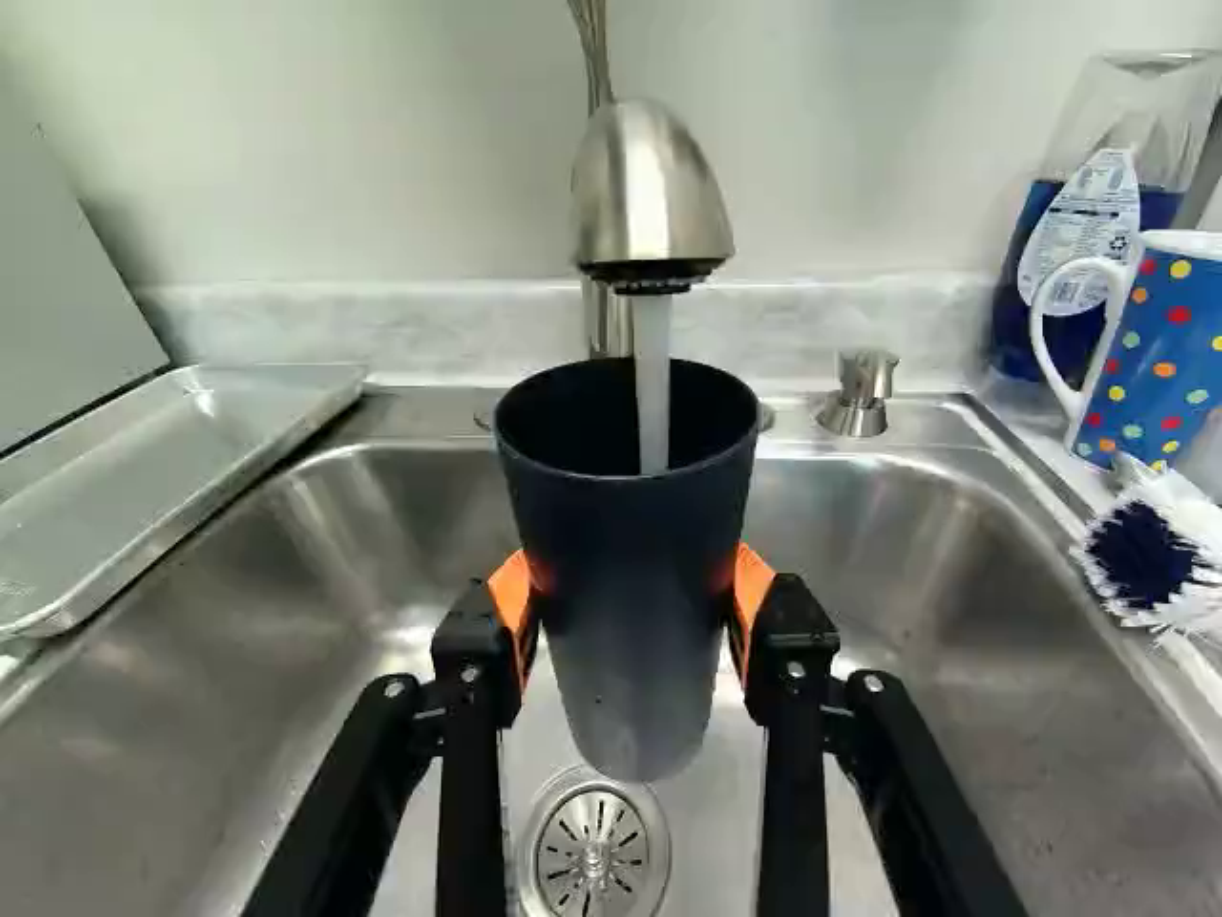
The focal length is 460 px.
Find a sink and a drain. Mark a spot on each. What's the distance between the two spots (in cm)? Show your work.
Sink: pixel (871, 535), depth ≈ 36.4 cm
Drain: pixel (598, 853), depth ≈ 34.7 cm
Offset in the image plane ≈ 32.2 cm
Depth offset = 36.4 - 34.7 = 1.7 cm
Straight-line distance = √(offset in the image plane² + depth offset²) = √(32.2² + 1.7²) = 32.2 cm
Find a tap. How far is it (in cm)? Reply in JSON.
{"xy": [650, 186], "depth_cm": 13.0}
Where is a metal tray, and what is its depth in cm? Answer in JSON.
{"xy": [191, 467], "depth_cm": 37.2}
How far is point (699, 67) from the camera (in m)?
0.346
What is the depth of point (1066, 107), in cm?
32.3
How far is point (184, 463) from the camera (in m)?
0.377
